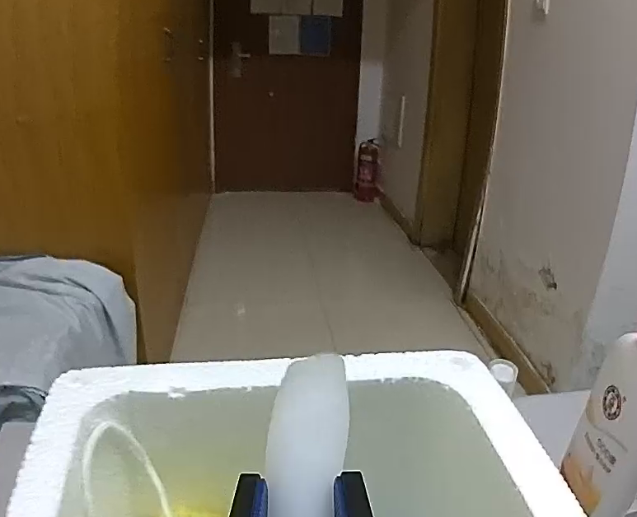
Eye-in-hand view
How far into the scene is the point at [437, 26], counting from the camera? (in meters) The camera is 2.446m from the point at [437, 26].
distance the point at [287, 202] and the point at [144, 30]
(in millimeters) My estimate is 2342mm.
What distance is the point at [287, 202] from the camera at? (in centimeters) The point at [287, 202] sits about 360.4cm away.
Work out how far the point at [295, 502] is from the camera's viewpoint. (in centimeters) About 11.6cm from the camera.
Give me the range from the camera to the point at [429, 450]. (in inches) Roughly 7.7in from the viewpoint.
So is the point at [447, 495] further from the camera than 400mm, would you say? No
